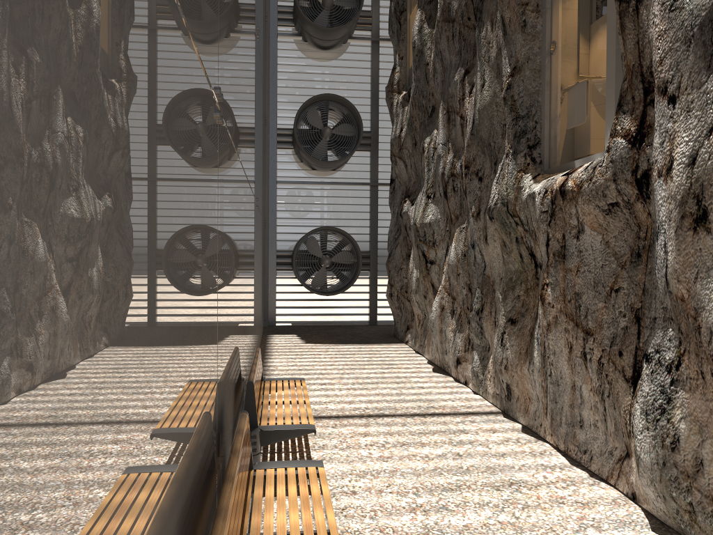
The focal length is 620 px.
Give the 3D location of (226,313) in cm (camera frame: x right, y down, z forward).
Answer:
(-80, 28, 382)

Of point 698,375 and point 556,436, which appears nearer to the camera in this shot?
point 698,375

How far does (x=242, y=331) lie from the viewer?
559 centimetres

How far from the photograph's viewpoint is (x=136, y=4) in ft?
4.47

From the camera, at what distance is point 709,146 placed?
139 inches

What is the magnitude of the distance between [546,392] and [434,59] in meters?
6.22

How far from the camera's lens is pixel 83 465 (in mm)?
1007

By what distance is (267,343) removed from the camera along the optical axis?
12289 mm

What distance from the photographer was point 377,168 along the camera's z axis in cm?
1569

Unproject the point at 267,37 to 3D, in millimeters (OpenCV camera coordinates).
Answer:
(-2183, -5641, 15183)

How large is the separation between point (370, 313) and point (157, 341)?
1418cm

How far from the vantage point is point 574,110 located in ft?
19.6

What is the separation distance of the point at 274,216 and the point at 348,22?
489 centimetres

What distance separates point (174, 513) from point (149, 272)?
0.85m

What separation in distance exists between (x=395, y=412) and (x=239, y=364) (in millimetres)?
2393

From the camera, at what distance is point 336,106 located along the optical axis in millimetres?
14529

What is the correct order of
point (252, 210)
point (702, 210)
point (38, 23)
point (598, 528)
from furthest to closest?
point (252, 210)
point (598, 528)
point (702, 210)
point (38, 23)

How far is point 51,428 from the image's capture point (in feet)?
2.84

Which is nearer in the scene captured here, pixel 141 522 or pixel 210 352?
pixel 141 522

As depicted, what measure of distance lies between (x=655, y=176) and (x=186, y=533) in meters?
3.58

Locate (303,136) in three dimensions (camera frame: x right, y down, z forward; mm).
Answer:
(-1294, -3215, 15204)

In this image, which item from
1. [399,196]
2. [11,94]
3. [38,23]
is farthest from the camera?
[399,196]

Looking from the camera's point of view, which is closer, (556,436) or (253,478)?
(253,478)
